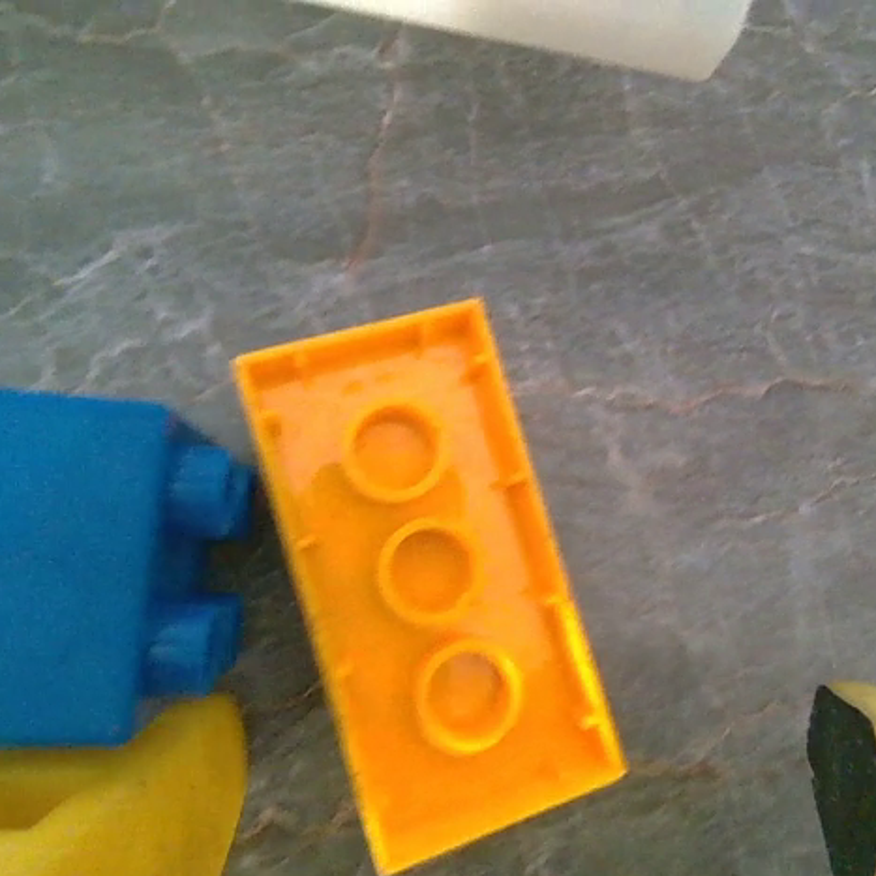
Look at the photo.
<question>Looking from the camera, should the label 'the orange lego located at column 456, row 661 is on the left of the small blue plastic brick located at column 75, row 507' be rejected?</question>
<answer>yes</answer>
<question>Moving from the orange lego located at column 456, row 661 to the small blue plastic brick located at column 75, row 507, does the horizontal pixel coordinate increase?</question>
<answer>no</answer>
